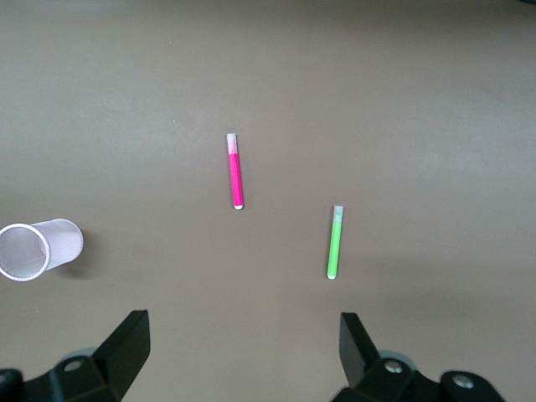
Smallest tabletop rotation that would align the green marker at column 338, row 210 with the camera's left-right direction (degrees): 86
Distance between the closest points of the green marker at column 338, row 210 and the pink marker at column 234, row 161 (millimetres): 159
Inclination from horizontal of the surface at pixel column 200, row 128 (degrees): 0
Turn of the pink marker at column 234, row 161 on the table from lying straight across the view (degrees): 84
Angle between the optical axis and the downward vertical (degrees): 5
